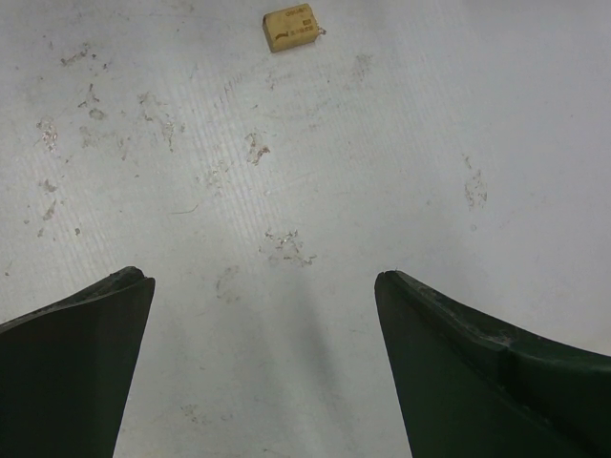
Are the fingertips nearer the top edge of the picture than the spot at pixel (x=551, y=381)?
Yes.
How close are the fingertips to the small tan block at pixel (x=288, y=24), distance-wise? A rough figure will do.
It's 0.20 meters.
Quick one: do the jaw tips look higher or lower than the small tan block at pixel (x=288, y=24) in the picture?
The jaw tips are lower in the picture.
